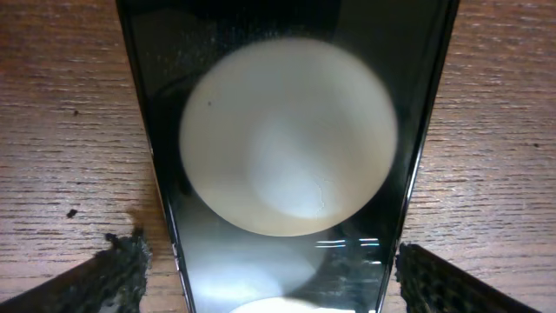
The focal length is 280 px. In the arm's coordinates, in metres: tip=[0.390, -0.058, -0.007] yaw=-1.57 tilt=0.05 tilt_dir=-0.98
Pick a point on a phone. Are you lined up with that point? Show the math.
Phone: at (323, 269)
Where the gripper would land: (275, 255)
Offset right in the image ≈ 0.017 m
Offset up in the image ≈ -0.007 m
Image right, in the arm's axes = (cos(yaw), sin(yaw)) = (cos(-1.57), sin(-1.57)) = (0.001, -1.000)
Image up, in the arm's axes = (-sin(yaw), cos(yaw)) = (1.000, 0.001)
Move = offset right × image right + offset up × image up = 0.017 × (0.001, -1.000) + (-0.007) × (1.000, 0.001) = (-0.007, -0.017) m
Target = tip + move = (0.390, -0.058) + (-0.007, -0.017) = (0.383, -0.075) m
Length of the move = √((-0.007)² + (-0.017)²) = 0.018 m
Lined up (within 0.02 m)? 0.018 < 0.02, so yes
